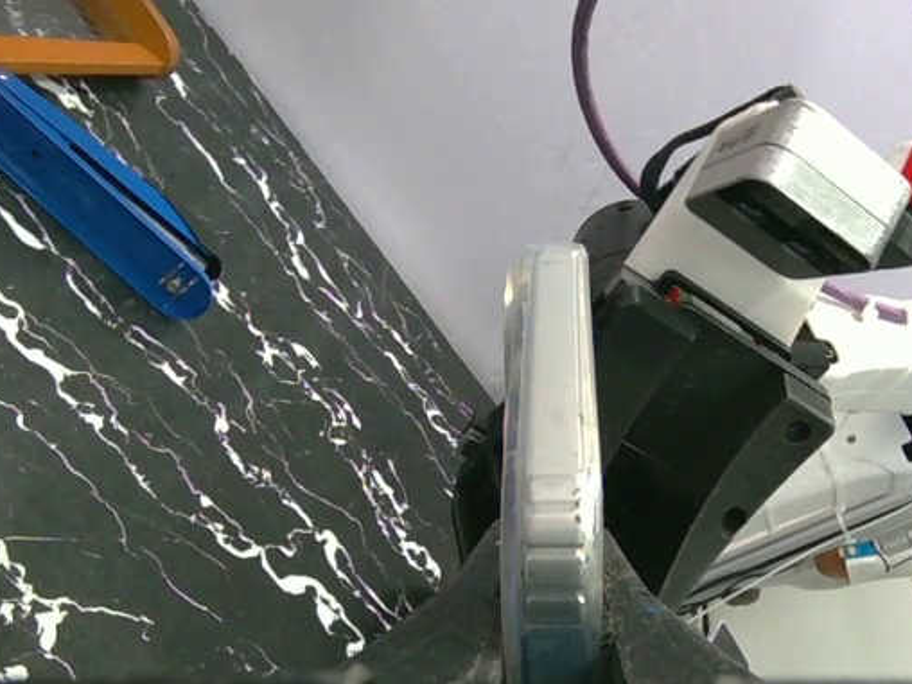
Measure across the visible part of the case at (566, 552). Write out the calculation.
Physical span ≈ 1.1 cm
Opposite edges: (501, 552), (602, 552)
Apparent span = 602 - 501 = 101 px
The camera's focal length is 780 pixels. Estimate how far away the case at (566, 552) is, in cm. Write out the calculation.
Distance = focal length × physical span / apparent span = 780 × 1.1 / 101 = 8.5 cm
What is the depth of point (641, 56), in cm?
68.1
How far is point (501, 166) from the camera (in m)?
0.733
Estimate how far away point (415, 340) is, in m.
0.723
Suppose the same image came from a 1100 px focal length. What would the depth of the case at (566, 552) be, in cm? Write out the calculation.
Distance = focal length × physical span / apparent span = 1100 × 1.1 / 101 = 12.0 cm
